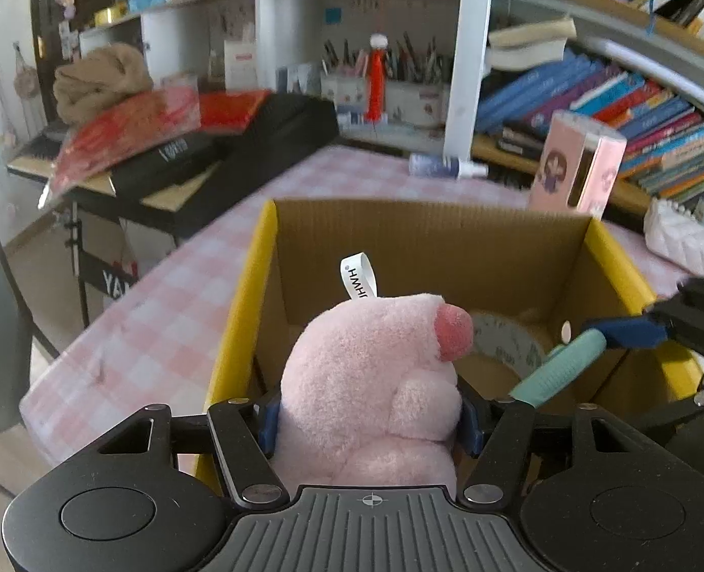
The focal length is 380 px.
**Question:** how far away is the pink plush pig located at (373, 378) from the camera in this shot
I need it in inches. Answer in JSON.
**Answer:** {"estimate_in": 4.2}

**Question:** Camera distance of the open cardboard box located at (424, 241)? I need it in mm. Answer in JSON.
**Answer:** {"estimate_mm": 251}

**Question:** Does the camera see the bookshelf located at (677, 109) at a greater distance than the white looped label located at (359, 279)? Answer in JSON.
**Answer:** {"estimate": true}

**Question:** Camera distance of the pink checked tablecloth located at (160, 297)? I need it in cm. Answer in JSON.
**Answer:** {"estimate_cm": 33.0}

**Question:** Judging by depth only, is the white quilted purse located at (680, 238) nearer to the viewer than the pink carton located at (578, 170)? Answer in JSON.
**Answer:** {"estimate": false}

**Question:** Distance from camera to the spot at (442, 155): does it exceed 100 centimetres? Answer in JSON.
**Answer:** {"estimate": false}

